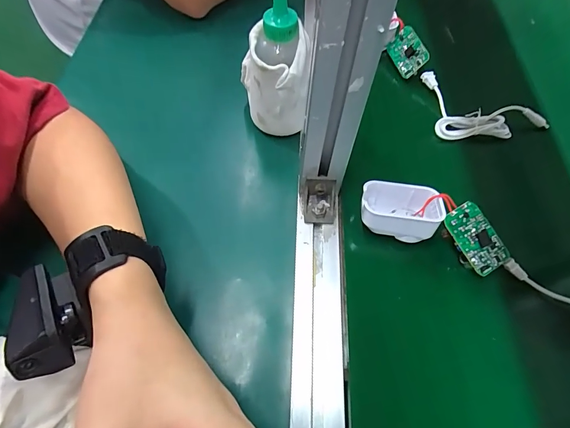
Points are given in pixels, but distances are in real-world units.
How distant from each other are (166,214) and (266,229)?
99 mm

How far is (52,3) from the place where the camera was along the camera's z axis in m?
0.589

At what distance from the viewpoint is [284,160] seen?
0.366m

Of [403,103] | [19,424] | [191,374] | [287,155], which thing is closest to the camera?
[191,374]

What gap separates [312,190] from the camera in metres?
0.328

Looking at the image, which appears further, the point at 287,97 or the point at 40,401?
the point at 287,97

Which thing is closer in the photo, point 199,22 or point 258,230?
point 258,230

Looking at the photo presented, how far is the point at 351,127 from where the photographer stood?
0.865 feet

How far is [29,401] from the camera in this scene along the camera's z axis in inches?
8.67

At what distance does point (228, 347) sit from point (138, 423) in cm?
12.9

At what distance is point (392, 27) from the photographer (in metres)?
0.445

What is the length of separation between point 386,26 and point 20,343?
266 millimetres

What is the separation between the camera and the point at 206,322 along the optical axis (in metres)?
0.286

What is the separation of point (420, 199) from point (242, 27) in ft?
1.124

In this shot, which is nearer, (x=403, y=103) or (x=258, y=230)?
(x=258, y=230)

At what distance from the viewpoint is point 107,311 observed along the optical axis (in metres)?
0.180

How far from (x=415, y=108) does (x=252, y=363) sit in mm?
370

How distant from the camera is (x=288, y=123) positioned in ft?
1.188

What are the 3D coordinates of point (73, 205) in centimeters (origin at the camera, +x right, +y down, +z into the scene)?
(-15.8, -0.6, 25.6)

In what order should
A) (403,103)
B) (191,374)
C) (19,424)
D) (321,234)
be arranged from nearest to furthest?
(191,374), (19,424), (321,234), (403,103)

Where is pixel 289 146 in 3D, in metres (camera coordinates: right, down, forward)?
(0.005, -0.074, 0.377)

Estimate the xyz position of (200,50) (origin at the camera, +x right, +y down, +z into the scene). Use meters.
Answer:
(-0.126, -0.245, 0.515)
